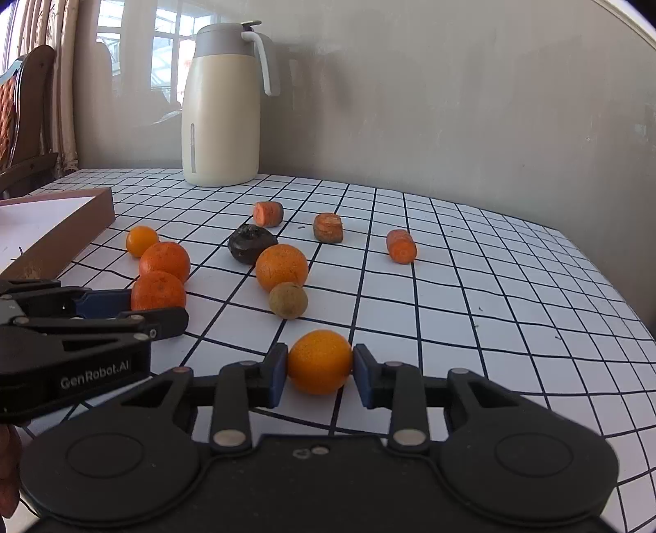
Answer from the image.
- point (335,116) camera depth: 19.2 inches
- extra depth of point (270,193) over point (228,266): 7.0 inches
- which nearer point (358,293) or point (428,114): point (358,293)
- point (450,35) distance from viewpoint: 14.3 inches
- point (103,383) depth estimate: 3.5 inches
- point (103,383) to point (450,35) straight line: 24.1 inches
